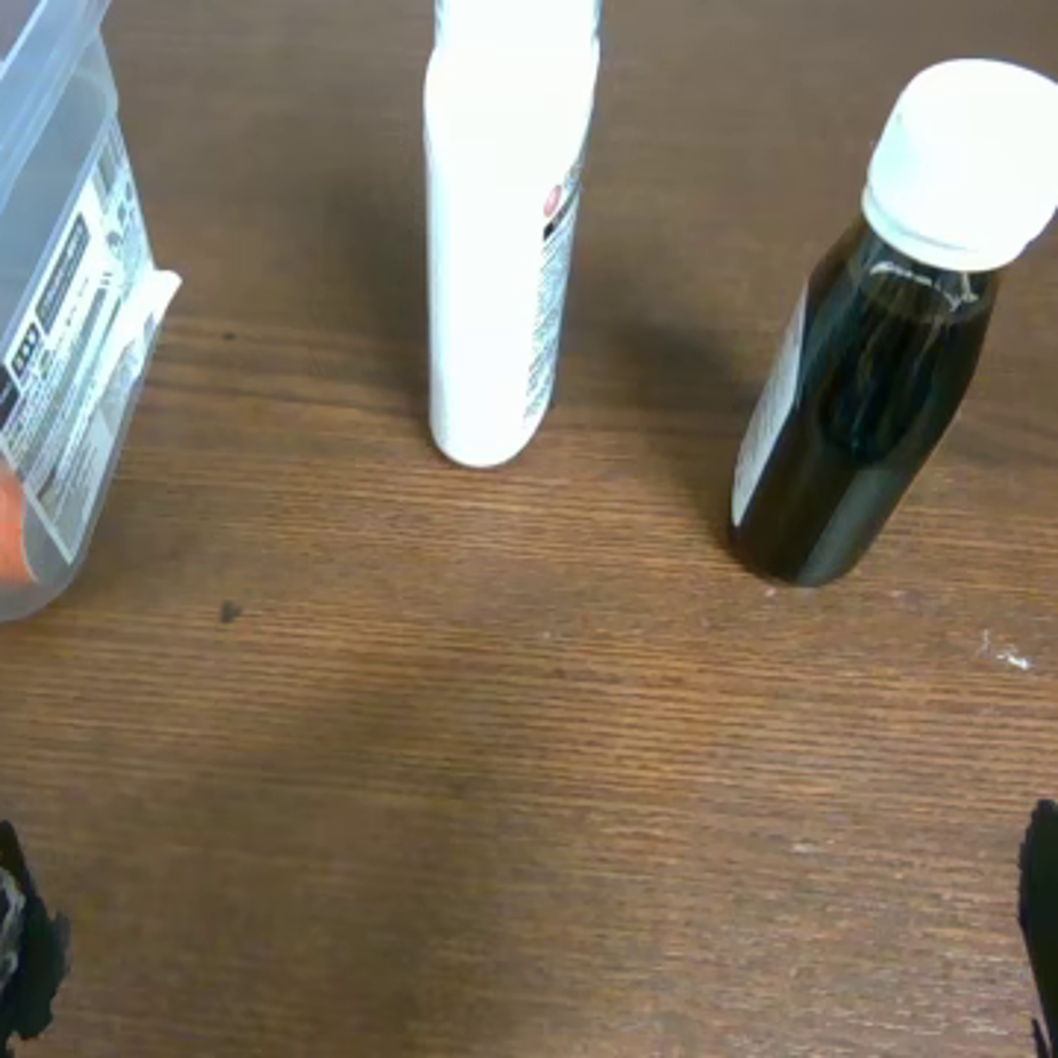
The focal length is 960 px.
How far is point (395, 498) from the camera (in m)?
0.24
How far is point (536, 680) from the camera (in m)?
0.22
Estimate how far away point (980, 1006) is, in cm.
18.0
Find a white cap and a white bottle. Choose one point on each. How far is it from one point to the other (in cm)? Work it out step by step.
White cap: pixel (983, 145), depth ~ 14.9 cm
White bottle: pixel (501, 263), depth ~ 19.2 cm
Gap in the image plane ~ 7.6 cm
Depth gap = 19.2 - 14.9 = 4.3 cm
Distance = sqrt(gap in the image plane**2 + depth gap**2) = sqrt(7.6**2 + 4.3**2) = 8.7 cm
